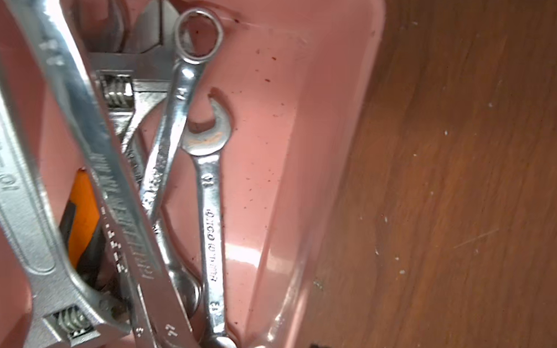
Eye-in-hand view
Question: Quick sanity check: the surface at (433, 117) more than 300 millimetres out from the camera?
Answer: No

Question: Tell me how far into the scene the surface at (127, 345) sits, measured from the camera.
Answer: ~210 millimetres

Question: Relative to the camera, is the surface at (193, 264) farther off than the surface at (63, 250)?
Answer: Yes

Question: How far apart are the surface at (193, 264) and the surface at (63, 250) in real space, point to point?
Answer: ~70 millimetres

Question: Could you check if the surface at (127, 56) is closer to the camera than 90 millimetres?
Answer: No

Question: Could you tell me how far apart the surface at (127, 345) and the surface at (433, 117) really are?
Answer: ~204 millimetres

